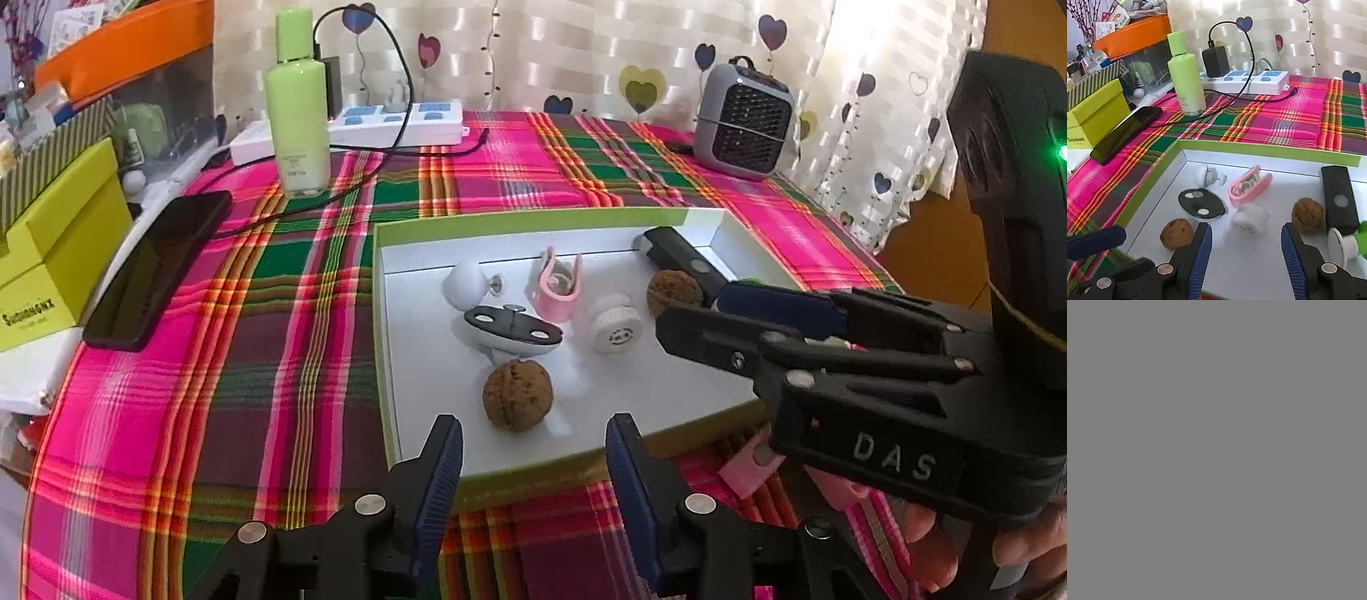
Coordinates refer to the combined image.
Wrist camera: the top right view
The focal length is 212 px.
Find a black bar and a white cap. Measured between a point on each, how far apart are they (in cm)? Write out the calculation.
Black bar: pixel (1340, 199), depth ≈ 16.3 cm
White cap: pixel (1249, 220), depth ≈ 16.2 cm
Offset in the image plane ≈ 7.8 cm
Depth offset = 16.3 - 16.2 = 0.1 cm
Straight-line distance = sqrt(offset in the image plane^2 + depth offset^2) = sqrt(7.8^2 + 0.1^2) = 7.8 cm
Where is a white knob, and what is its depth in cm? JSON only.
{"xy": [1205, 175], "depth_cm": 21.3}
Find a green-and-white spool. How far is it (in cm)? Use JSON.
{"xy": [1356, 244], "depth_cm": 13.0}
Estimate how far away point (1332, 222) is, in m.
0.152
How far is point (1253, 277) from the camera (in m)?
0.152
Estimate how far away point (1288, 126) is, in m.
0.286
